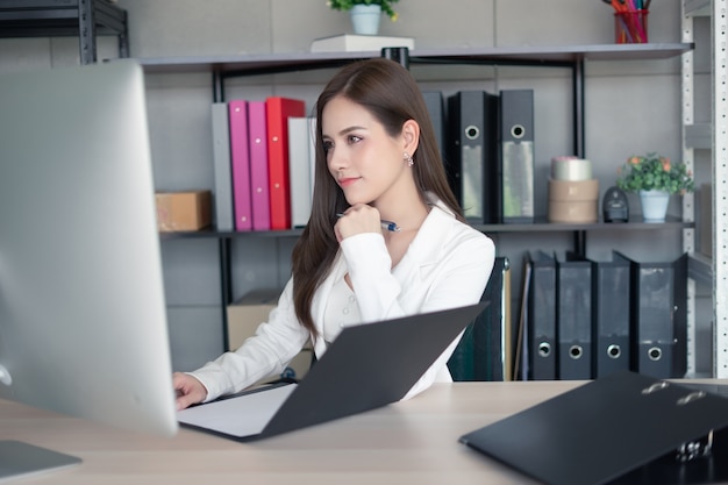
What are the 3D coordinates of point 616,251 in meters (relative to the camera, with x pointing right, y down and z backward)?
(0.75, 0.03, -2.69)

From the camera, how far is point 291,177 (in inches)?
102

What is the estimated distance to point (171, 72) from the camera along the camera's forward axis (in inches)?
111

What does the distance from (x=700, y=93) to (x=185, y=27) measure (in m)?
1.60

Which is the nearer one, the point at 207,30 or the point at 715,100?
the point at 715,100

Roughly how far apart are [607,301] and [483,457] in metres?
1.58

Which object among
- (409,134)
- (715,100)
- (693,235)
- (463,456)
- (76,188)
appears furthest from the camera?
(693,235)

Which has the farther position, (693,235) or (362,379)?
(693,235)

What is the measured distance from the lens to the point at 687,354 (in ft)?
9.00

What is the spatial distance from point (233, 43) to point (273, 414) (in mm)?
1986

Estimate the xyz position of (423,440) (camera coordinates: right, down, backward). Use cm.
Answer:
(7, 23, -106)

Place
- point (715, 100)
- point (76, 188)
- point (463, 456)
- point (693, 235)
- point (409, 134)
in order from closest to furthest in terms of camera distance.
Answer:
point (76, 188)
point (463, 456)
point (409, 134)
point (715, 100)
point (693, 235)

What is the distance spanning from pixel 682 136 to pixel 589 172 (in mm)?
386

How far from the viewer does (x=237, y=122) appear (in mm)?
2562

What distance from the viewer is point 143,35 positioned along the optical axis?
283 cm

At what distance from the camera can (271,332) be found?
1.72 meters

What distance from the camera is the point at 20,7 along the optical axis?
245 cm

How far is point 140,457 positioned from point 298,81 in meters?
1.98

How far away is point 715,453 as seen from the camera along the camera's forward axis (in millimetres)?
953

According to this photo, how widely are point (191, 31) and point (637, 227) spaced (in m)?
1.48

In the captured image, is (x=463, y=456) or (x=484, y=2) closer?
(x=463, y=456)

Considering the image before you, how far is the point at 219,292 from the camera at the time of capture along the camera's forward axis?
2.95 metres

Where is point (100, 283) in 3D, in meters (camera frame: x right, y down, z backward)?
(-0.24, 0.04, -0.84)
